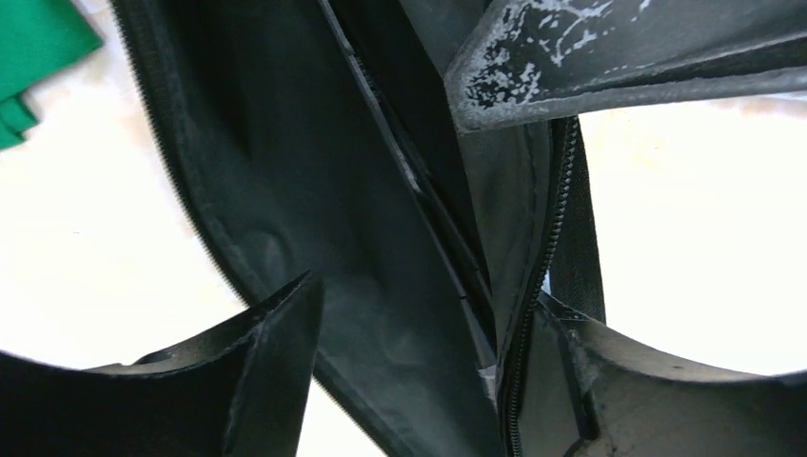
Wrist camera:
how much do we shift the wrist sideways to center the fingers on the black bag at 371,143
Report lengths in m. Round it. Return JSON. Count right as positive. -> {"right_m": -0.02}
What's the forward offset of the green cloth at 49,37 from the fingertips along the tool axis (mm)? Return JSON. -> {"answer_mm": 98}
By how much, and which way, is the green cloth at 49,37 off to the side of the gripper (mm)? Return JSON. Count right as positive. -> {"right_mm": -159}
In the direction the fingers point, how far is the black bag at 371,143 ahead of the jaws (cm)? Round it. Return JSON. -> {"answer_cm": 8}
